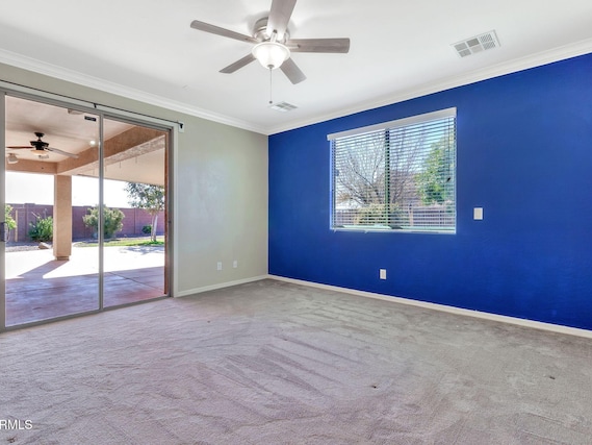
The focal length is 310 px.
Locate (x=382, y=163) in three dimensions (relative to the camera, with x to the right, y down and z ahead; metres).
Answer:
(1.21, -0.83, 4.31)

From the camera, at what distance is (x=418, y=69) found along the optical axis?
336 centimetres

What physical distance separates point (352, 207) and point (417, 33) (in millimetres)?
2437

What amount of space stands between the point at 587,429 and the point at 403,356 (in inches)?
42.9

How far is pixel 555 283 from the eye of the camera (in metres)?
3.09

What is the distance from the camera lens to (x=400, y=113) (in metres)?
4.12

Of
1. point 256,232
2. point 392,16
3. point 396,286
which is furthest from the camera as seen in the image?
point 256,232

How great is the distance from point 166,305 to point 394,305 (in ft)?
9.67

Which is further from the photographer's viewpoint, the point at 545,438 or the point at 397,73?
the point at 397,73

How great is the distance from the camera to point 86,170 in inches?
154

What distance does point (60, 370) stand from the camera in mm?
2238

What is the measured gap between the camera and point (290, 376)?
7.21 feet

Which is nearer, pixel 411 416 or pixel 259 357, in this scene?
pixel 411 416

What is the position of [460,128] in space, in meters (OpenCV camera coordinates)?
(1.94, -1.11, 3.65)

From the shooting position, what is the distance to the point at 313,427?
166 cm

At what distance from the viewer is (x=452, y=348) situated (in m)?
2.68

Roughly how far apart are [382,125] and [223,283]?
11.2 feet

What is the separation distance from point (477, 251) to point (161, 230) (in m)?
4.13

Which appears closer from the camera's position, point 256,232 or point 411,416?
point 411,416

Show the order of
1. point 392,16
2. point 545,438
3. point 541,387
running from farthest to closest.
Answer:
point 392,16
point 541,387
point 545,438

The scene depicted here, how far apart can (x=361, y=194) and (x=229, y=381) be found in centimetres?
321

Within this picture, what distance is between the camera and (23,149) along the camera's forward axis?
354 centimetres

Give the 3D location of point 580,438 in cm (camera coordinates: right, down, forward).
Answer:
(146, 111, 160)
